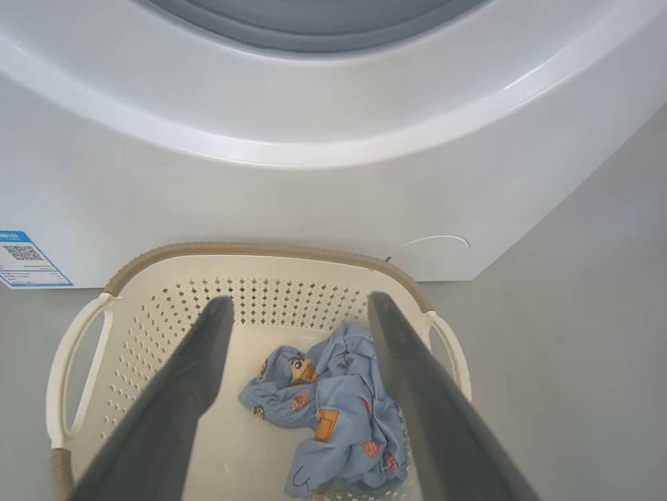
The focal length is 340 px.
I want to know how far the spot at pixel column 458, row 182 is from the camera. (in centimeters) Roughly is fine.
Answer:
approximately 31 centimeters
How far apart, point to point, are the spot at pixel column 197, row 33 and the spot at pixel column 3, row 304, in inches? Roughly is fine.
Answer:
approximately 16 inches
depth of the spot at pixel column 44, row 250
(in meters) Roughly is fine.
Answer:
approximately 0.30 meters
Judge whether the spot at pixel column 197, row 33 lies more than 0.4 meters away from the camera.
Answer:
nope
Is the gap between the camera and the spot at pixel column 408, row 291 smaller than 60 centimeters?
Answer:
yep
